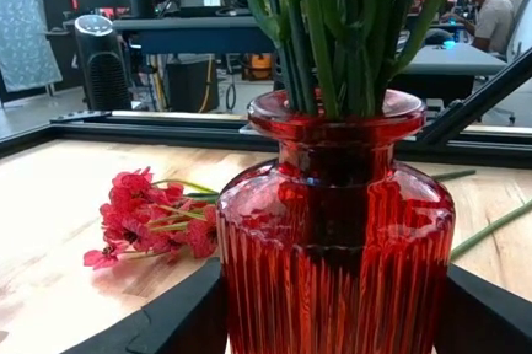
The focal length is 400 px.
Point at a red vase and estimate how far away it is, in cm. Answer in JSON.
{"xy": [336, 220], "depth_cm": 7.6}
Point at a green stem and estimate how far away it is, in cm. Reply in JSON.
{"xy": [522, 210], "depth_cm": 31.9}
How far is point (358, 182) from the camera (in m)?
0.078
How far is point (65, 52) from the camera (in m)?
5.155
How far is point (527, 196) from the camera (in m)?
0.347
